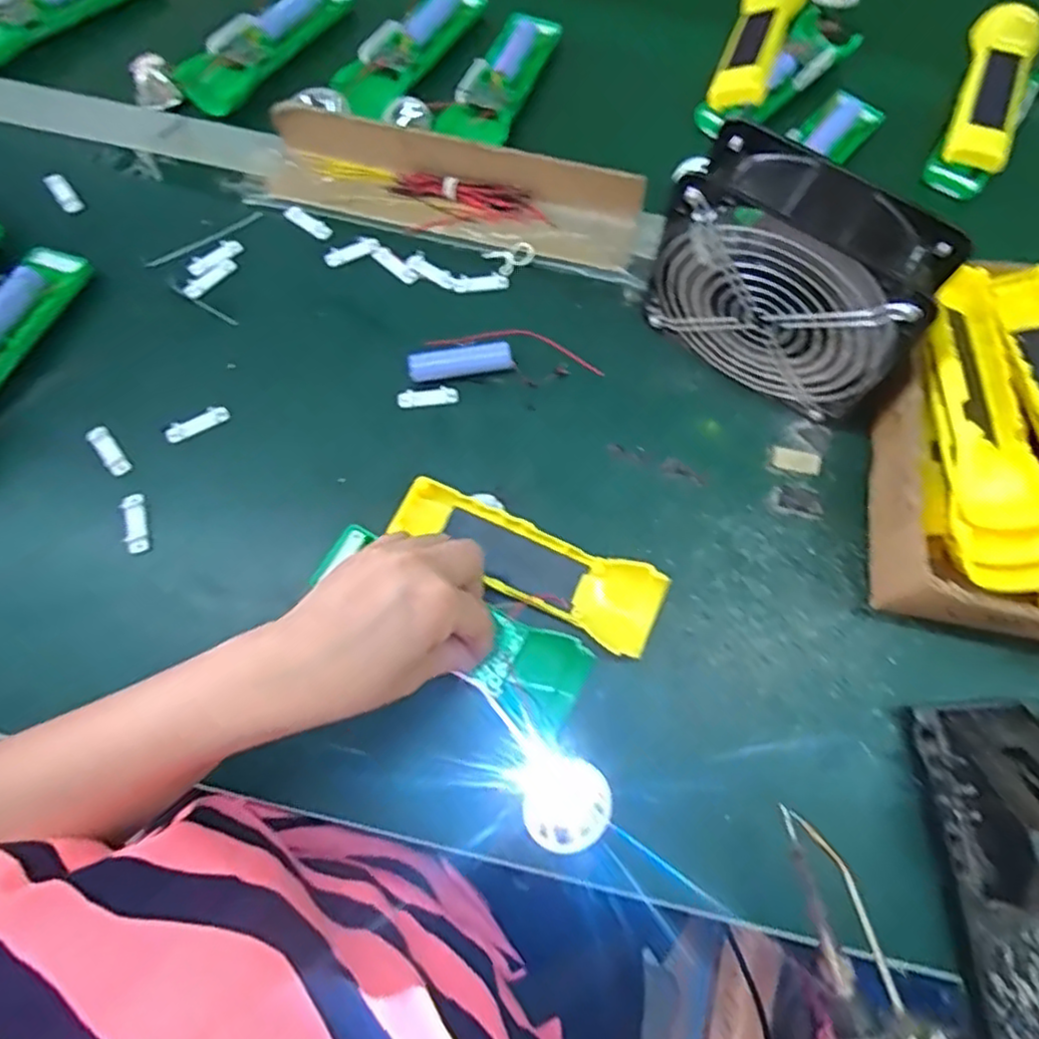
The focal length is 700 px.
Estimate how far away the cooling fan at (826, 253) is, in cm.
41.7
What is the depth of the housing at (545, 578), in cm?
41.7
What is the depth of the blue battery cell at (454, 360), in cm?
46.7
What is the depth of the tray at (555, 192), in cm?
50.7
